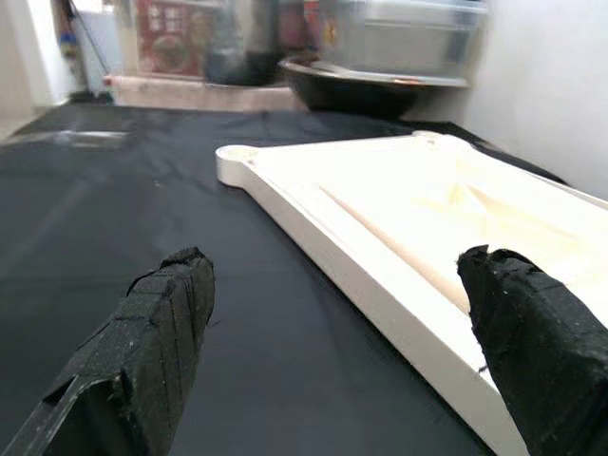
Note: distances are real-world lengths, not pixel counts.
- Distance (the point at 462,275, the point at 461,66): 811 mm
- the point at 491,146 depth: 720 mm
- Euclidean distance the point at 570,389 to the point at 120,204: 420 mm
- further back: the point at 570,389 or the point at 462,275: the point at 462,275
- the point at 337,113 distance to camera: 814 mm
- the point at 461,66 depth: 790 mm
- the point at 483,165 depth: 517 mm
